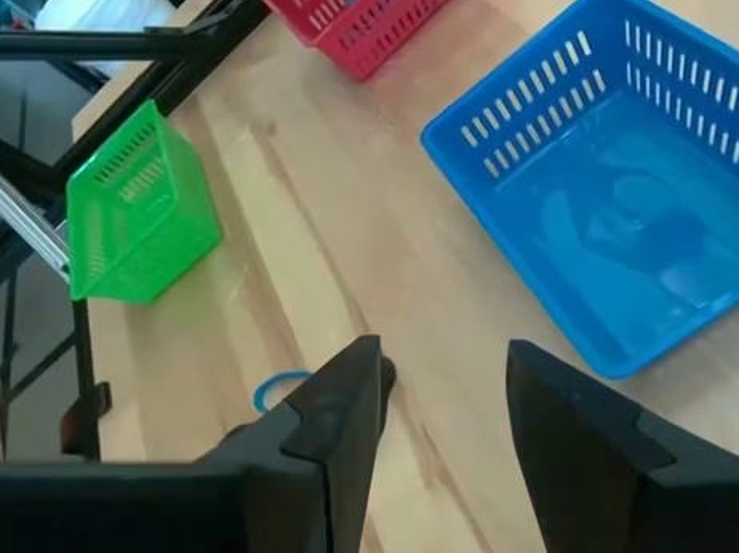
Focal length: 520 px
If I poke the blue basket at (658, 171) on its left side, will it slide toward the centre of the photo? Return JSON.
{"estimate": "no"}
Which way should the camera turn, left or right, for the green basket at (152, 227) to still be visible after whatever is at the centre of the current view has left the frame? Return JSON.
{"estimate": "left"}
